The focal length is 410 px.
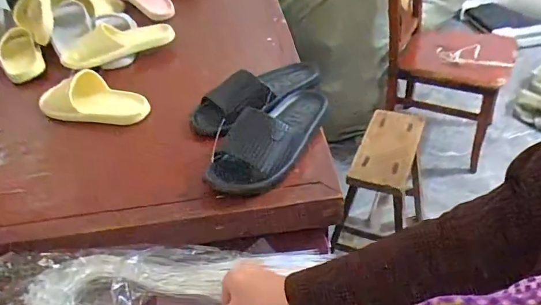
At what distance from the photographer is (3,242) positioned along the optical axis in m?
0.573

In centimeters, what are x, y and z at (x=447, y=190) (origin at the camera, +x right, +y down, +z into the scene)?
(72.4, 15.5, 169.4)

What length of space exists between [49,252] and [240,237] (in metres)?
0.270

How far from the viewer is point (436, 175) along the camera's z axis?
175.2 centimetres

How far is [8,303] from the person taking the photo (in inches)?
22.25

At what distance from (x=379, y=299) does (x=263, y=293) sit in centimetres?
14.5

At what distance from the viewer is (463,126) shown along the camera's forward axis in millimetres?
1982

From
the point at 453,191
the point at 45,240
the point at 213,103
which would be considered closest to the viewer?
the point at 45,240

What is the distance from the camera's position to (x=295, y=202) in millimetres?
602

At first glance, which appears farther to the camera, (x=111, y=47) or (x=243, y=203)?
(x=111, y=47)

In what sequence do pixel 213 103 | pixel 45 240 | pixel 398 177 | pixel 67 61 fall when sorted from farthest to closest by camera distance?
1. pixel 398 177
2. pixel 67 61
3. pixel 213 103
4. pixel 45 240

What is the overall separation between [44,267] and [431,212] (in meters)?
1.455

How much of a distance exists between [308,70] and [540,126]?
161.0cm

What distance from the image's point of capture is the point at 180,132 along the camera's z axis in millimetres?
1003

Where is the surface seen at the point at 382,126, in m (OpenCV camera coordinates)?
(0.347, -0.082, 1.285)

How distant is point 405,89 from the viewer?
190.6 cm

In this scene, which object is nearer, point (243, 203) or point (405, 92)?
point (243, 203)

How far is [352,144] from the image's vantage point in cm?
203.2

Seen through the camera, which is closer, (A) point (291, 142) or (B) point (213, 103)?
(A) point (291, 142)

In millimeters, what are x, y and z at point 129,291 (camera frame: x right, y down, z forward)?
(-194, 191, 569)

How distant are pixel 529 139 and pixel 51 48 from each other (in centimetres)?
196.4

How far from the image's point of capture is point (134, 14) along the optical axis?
1149 millimetres

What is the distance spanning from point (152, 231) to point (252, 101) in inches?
11.60
